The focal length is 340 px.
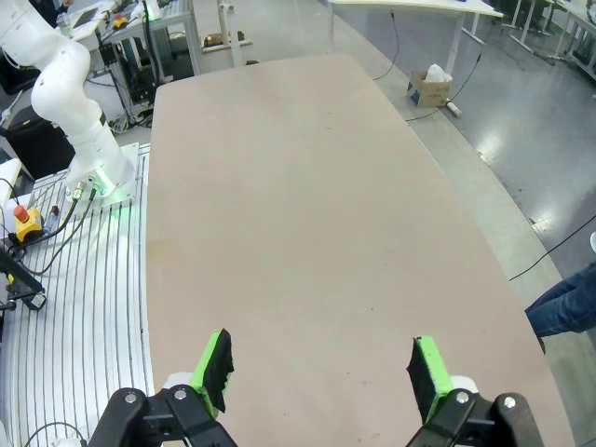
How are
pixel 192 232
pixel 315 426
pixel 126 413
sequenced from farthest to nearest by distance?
pixel 192 232 → pixel 315 426 → pixel 126 413

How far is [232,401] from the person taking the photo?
41.7cm

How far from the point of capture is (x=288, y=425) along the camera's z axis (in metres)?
0.398

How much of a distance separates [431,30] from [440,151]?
2304 millimetres

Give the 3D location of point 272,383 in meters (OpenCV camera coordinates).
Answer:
(-0.037, 0.210, 0.433)

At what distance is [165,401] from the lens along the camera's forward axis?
0.282 ft

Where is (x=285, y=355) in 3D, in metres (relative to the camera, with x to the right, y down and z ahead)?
(-0.019, 0.175, 0.456)

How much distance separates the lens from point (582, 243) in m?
1.569

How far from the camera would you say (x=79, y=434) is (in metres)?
0.474

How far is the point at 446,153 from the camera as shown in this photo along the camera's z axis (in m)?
2.003

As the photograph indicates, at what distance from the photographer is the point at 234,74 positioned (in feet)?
2.975

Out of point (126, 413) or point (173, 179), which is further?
point (173, 179)

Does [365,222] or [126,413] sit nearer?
[126,413]

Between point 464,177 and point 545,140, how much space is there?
106.7cm

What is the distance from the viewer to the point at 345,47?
293.2 centimetres

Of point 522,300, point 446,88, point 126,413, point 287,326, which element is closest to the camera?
point 126,413

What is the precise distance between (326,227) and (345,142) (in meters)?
0.233

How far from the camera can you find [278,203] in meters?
0.614

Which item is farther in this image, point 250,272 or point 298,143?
point 298,143

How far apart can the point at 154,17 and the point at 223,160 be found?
1.827 m

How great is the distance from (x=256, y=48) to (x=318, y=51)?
590mm

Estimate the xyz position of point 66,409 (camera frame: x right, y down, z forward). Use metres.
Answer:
(-0.484, 0.370, 0.508)

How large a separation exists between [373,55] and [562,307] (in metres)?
2.753
